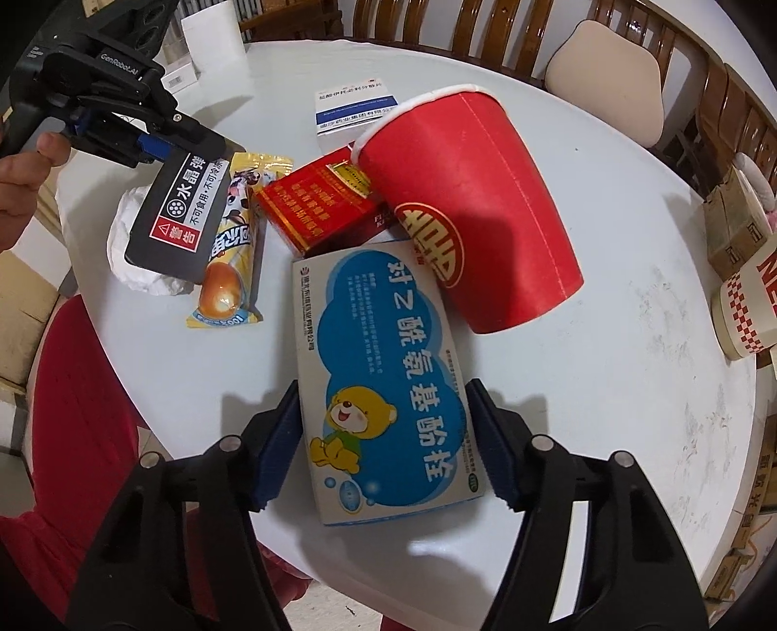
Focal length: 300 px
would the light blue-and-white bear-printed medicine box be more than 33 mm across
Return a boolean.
True
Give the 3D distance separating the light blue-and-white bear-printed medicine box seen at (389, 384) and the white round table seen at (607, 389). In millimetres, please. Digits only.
115
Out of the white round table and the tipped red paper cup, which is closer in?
tipped red paper cup
